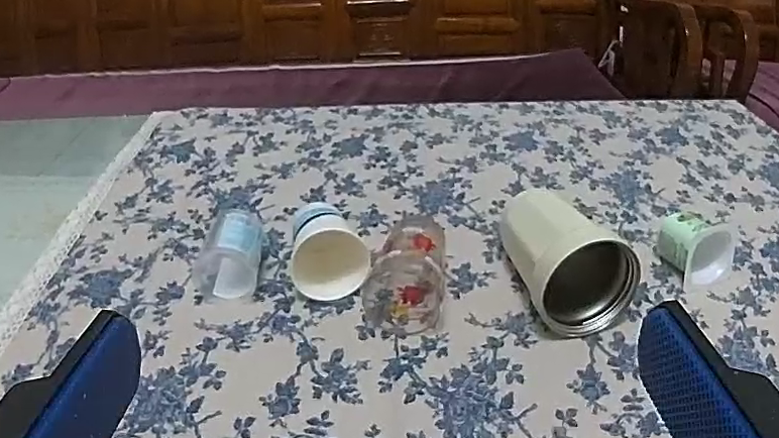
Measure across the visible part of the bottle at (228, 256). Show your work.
Actual size ≈ 8.9 cm
Endpoints: (221, 298), (238, 205)
Size in the image = √((238 − 221)² + (298 − 205)²) = 95 px
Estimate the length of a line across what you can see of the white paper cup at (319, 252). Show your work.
Actual size ≈ 6.9 cm
Endpoints: (291, 252), (369, 252)
Size in the image = 369 − 291 = 78 px
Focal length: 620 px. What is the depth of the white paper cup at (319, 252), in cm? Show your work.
Depth = focal length × actual size / size in the image = 620 × 6.9 / 78 = 54.8 cm
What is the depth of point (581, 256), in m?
0.521
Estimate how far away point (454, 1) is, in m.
1.570
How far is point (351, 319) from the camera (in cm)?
51.4
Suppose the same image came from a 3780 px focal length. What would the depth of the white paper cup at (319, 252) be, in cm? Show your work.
Depth = focal length × actual size / size in the image = 3780 × 6.9 / 78 = 334.4 cm
